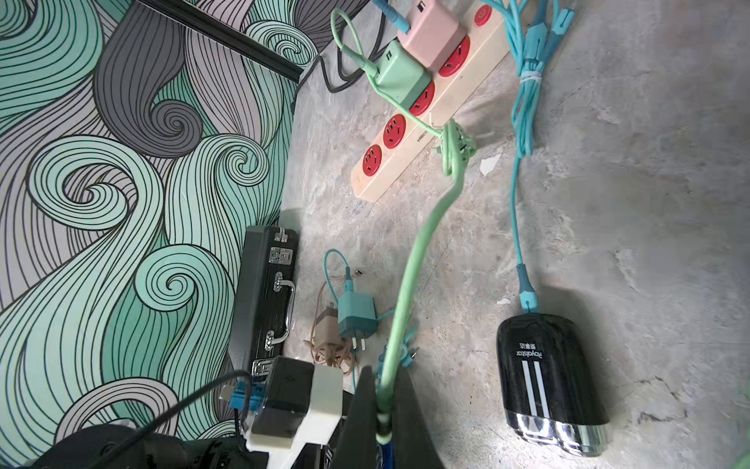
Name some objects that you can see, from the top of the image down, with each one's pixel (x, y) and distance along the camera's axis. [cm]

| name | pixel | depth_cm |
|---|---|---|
| pink charger | [434, 33] | 22.5 |
| blue cable | [531, 51] | 19.1 |
| green charger | [398, 75] | 25.2 |
| black cable | [350, 79] | 45.9 |
| beige power strip | [401, 140] | 29.1 |
| black case | [268, 251] | 49.9 |
| teal charger | [357, 319] | 29.7 |
| black electric shaver | [550, 396] | 15.4 |

